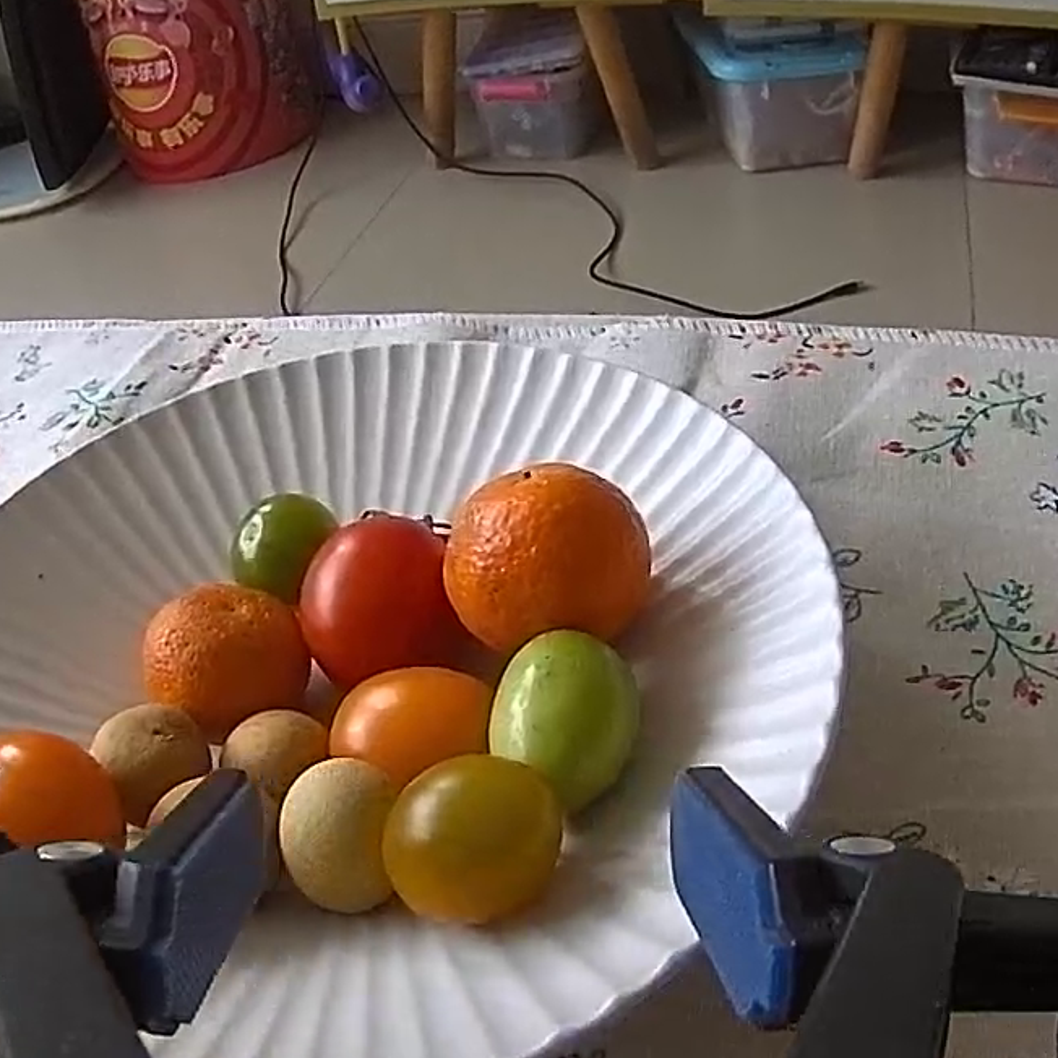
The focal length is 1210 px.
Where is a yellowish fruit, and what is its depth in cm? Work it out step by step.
Location: (335, 805)
Edges: (332, 910), (339, 758)
Size in the image = sqrt((339 - 332)^2 + (910 - 758)^2) = 152 px
Real size ≈ 2.8 cm
Depth = focal length * real size / size in the image = 1210 * 2.8 / 152 = 22.3 cm
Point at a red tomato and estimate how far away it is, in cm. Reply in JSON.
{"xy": [372, 609], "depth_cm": 25.0}
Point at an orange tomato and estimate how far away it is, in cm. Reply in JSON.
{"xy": [30, 784], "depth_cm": 20.7}
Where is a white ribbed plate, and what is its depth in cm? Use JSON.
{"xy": [326, 1018], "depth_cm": 18.3}
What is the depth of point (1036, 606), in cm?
26.6
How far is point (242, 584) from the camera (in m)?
0.275
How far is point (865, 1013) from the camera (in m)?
0.070
